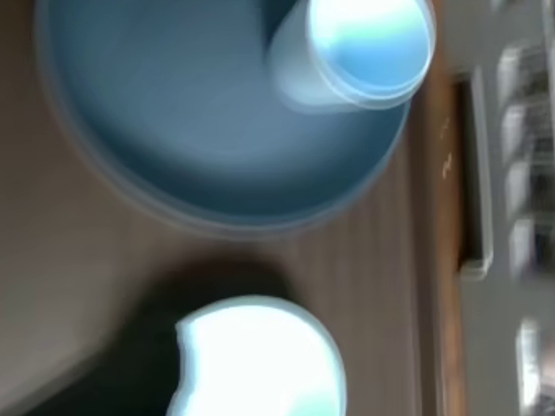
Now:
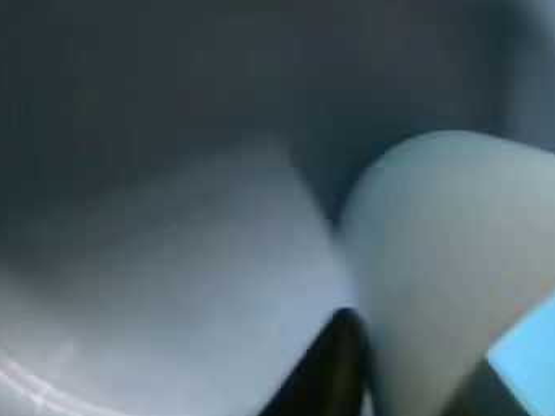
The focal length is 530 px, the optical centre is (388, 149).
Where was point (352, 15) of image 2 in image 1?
out of view
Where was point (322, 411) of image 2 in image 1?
on the gripper
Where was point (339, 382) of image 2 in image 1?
on the gripper
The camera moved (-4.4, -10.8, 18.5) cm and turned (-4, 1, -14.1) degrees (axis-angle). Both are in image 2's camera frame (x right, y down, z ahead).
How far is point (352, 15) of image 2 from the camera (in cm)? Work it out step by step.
Same point in image 1: out of view, so can't triangulate
Estimated depth ≈ 13.2 cm
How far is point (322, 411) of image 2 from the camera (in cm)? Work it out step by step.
Same point in image 1: it moves with the camera, so can't triangulate
Estimated depth ≈ 6.2 cm
